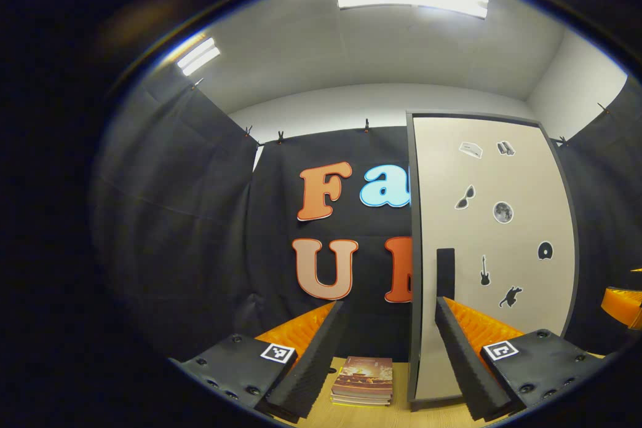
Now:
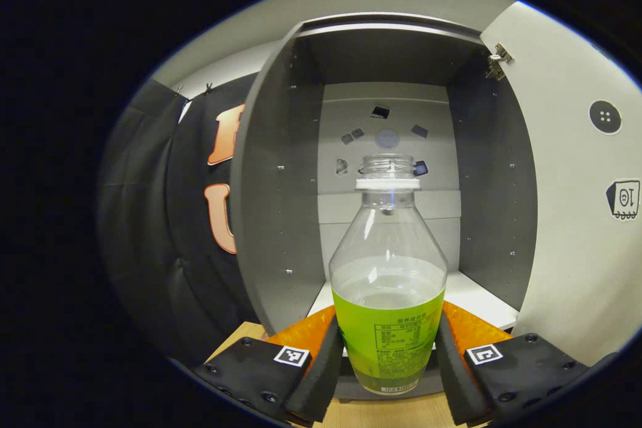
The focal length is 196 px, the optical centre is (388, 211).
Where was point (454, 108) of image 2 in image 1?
hidden
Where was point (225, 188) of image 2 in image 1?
[318, 244]
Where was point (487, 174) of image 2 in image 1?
hidden
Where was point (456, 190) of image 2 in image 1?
hidden
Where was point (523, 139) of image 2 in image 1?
hidden
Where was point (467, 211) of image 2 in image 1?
hidden
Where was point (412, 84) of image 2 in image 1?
hidden
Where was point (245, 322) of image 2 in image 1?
hidden
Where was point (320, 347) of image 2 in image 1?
on the gripper
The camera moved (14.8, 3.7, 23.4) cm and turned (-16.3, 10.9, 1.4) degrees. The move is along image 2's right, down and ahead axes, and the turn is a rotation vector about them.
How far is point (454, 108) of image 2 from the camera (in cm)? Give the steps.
In image 1: hidden, so can't triangulate
Depth ≈ 46.1 cm
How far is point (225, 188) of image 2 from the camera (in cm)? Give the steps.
In image 1: (318, 244)
Lens distortion: too large to triangulate
Depth ≈ 55.6 cm
